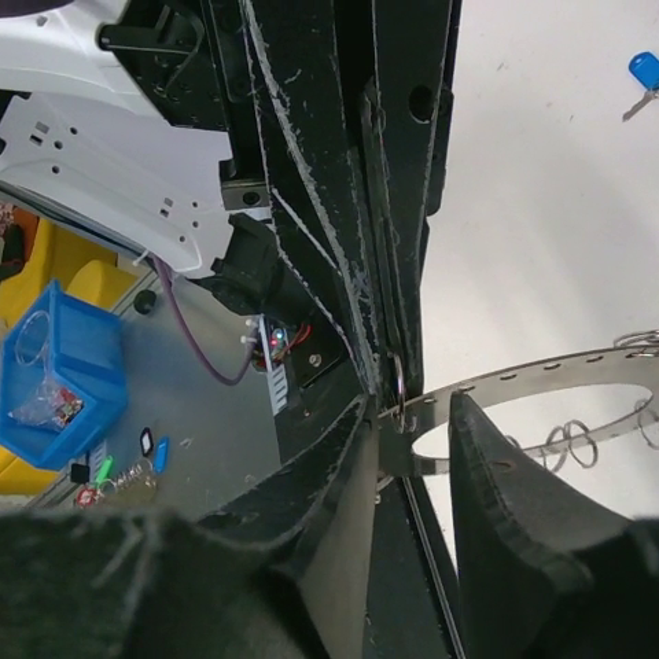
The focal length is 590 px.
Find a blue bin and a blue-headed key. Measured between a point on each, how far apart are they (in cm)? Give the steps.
Blue bin: pixel (80, 335), depth ≈ 87.0 cm
Blue-headed key: pixel (650, 72), depth ≈ 49.6 cm
Difference across the image ≈ 72.9 cm
Depth difference = 87.0 - 49.6 = 37.4 cm
Distance = √(difference across the image² + depth difference²) = √(72.9² + 37.4²) = 81.9 cm
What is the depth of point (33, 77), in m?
0.30
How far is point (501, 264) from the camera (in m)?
0.53
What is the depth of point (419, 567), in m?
0.47
